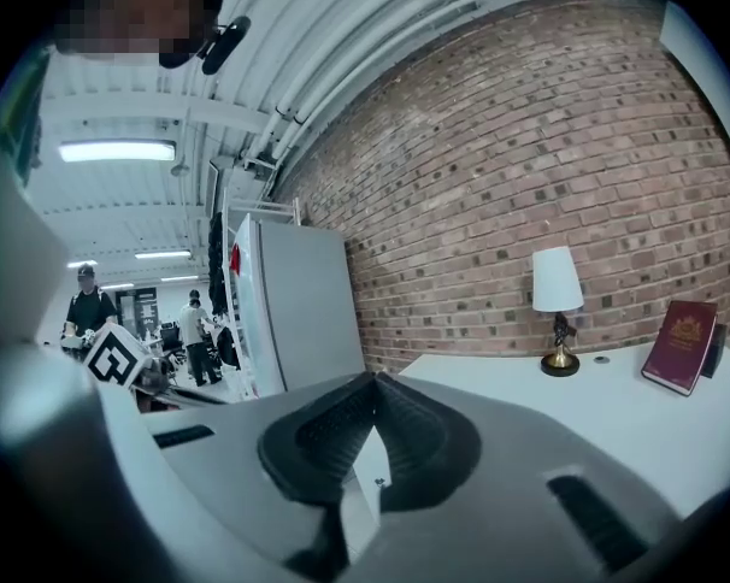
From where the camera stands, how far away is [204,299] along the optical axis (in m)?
4.093

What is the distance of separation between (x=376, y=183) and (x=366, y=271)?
1.662ft

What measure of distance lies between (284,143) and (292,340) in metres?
1.584

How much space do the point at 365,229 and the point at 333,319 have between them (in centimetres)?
54.3

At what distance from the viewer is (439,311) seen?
776 millimetres

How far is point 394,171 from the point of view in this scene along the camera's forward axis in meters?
0.837

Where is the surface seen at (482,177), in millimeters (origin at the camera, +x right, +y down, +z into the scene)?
(456, -445, 561)

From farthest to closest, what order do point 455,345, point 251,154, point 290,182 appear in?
point 290,182 → point 251,154 → point 455,345

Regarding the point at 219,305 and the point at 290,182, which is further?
the point at 290,182

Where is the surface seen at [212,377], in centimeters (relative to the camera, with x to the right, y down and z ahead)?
(-289.1, 164.0, 274.3)

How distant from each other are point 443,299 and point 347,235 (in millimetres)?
720

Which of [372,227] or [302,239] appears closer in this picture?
[302,239]

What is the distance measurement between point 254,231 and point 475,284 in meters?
0.938

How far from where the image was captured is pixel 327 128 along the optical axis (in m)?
1.193

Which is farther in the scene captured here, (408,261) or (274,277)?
(408,261)

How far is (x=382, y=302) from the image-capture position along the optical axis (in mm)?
1004

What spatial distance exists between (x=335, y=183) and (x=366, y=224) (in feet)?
1.532

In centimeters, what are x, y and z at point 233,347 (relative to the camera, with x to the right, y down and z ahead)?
(-84.0, 35.9, 100.9)

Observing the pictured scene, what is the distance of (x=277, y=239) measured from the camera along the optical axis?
77.8 cm

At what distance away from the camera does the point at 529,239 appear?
48.9 centimetres

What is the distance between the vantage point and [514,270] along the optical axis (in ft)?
1.771

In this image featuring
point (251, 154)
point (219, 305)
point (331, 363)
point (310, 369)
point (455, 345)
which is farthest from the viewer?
point (251, 154)

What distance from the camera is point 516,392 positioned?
1.256 ft
